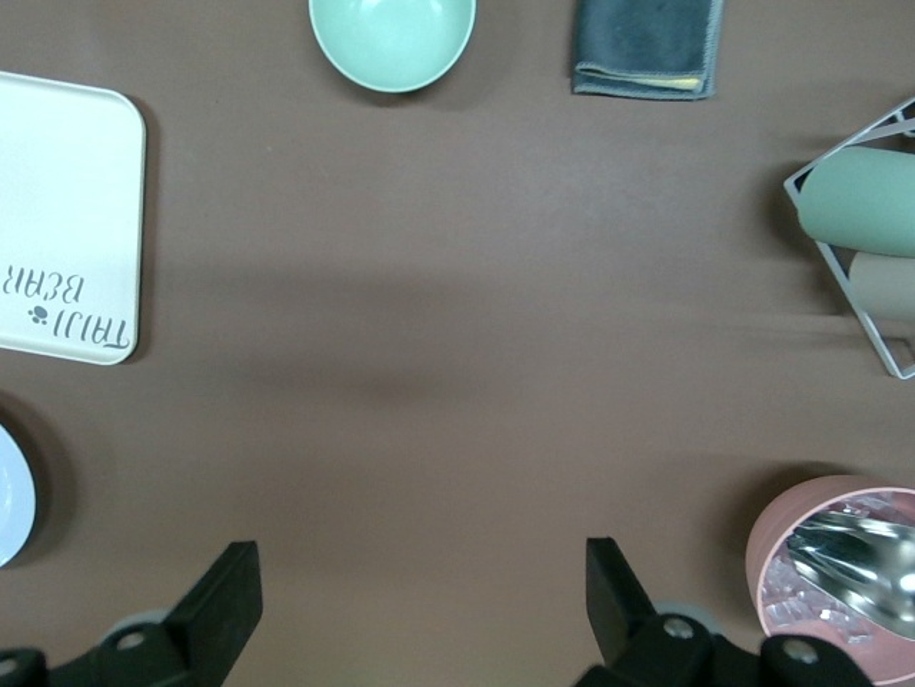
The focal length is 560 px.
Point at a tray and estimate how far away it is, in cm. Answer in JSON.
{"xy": [72, 139], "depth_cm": 52.4}
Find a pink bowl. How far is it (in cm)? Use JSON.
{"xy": [884, 657], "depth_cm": 52.2}
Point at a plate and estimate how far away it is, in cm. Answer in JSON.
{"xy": [15, 461], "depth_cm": 56.9}
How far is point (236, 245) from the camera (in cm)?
54.1
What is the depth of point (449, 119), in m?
0.507
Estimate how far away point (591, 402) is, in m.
0.555
